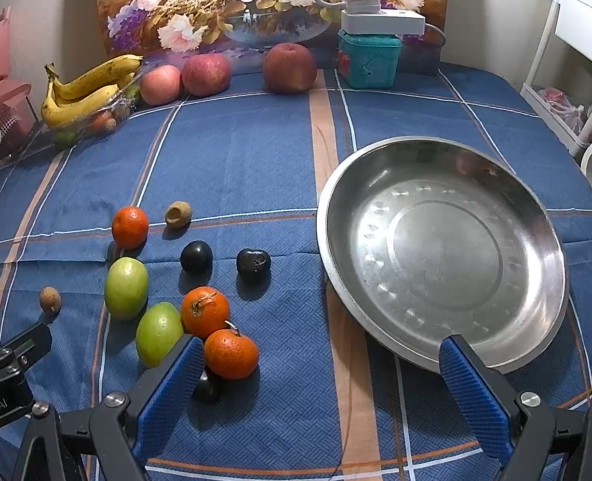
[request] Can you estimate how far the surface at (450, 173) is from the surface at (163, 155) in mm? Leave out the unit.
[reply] 325
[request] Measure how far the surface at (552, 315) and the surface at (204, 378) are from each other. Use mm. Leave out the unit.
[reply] 265
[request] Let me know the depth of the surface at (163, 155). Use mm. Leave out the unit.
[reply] 323
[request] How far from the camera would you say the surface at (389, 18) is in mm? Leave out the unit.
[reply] 298
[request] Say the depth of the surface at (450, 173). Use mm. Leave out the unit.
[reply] 271
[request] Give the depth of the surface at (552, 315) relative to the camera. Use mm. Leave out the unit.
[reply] 162
